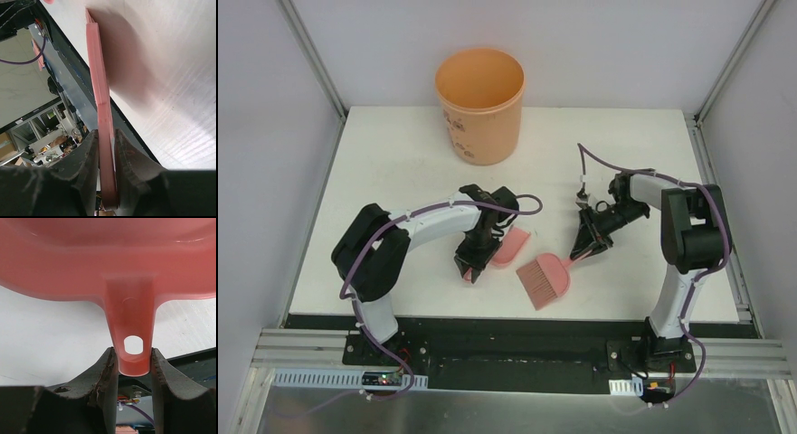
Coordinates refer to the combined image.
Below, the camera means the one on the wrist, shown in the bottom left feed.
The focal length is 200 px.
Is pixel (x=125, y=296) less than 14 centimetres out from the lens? yes
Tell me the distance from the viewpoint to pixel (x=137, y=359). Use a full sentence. Relative to the camera, pixel (x=137, y=359) sits at a depth of 12.6 centimetres.
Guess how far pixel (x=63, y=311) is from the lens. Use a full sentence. Pixel (x=63, y=311) sits 16.2 centimetres from the camera.
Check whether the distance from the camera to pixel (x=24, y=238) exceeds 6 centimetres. yes
